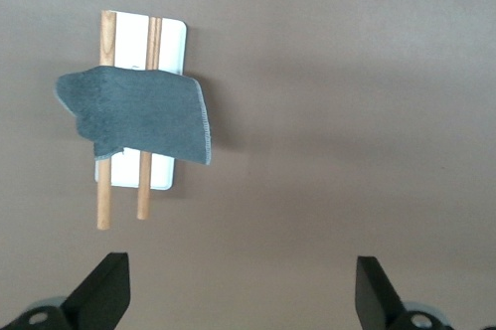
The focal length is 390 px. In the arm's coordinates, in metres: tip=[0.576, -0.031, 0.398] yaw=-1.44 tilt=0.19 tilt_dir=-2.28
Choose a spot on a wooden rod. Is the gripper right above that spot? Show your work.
Wooden rod: pixel (153, 42)
Spot straight below the gripper: (224, 112)
Error right in the picture ≈ -0.076 m
Error up in the picture ≈ 0.101 m
Picture right, in the arm's axes = (cos(yaw), sin(yaw)) = (cos(-1.44), sin(-1.44)) = (0.130, -0.991)
Picture up, in the arm's axes = (-sin(yaw), cos(yaw)) = (0.991, 0.130)
Move = error right · picture right + error up · picture up = -0.076 · (0.130, -0.991) + 0.101 · (0.991, 0.130) = (0.090, 0.088) m
Target = tip + move = (0.576, -0.031) + (0.090, 0.088) = (0.666, 0.057) m
Length of the move = √(0.090² + 0.088²) = 0.126 m
Lined up (within 0.02 m)? 0.126 ≥ 0.02, so no
